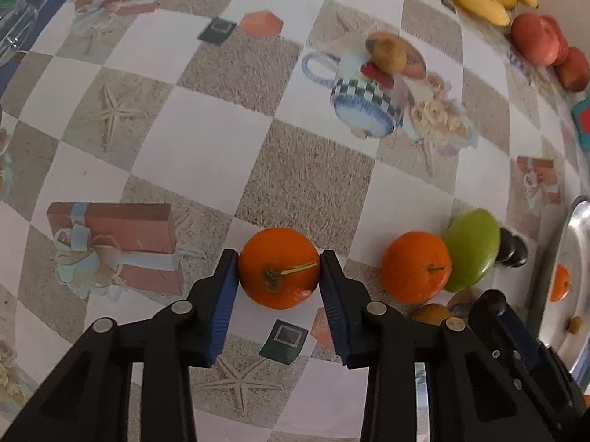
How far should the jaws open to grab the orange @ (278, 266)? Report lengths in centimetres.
Approximately 3.3 centimetres.
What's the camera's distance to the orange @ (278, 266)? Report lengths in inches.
I'd say 4.0 inches.
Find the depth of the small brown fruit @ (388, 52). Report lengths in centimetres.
About 15.1 centimetres from the camera.
